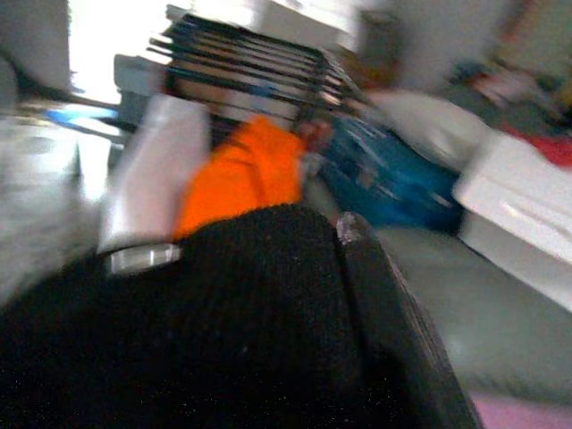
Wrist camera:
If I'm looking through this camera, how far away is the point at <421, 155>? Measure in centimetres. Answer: Approximately 108.1 centimetres.
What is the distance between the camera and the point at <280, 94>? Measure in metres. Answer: About 0.749 metres.
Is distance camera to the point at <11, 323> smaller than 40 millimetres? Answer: No.
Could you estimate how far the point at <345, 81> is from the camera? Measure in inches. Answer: Somewhere near 40.6 inches.
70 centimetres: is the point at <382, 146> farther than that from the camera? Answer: Yes.
